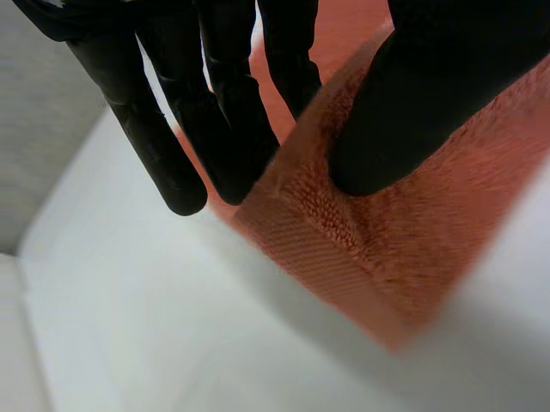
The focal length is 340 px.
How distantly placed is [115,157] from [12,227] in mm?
261

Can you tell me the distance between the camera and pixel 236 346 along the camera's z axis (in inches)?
10.79

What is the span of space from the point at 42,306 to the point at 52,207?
20.5 centimetres

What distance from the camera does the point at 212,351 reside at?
28.3 cm

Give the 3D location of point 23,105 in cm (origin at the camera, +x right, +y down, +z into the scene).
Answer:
(-42.0, -17.3, 55.7)

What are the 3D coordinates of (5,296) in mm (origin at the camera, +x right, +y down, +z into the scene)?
(-383, 125, 474)

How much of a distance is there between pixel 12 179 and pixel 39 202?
5.9 centimetres

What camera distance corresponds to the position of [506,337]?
188mm

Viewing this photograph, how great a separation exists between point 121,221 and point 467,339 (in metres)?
0.404

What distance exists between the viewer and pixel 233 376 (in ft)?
0.867

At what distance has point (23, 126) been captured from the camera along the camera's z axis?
0.567m

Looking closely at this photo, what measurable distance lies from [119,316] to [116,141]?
1.032 ft

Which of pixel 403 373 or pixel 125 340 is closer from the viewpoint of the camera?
pixel 403 373

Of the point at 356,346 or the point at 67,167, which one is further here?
the point at 67,167

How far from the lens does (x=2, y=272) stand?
1.720 ft

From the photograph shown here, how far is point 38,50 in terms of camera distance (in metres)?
0.546

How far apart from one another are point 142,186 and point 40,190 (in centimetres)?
29.9

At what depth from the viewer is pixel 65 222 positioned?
531 mm

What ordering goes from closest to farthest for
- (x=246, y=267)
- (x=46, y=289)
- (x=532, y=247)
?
(x=532, y=247) < (x=246, y=267) < (x=46, y=289)

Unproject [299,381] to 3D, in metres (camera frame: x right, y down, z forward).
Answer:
(0.017, 0.123, 0.239)

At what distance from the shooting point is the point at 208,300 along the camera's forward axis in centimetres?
31.0

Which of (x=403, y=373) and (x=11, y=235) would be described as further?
(x=11, y=235)

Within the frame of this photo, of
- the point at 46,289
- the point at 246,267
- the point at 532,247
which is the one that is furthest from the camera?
the point at 46,289
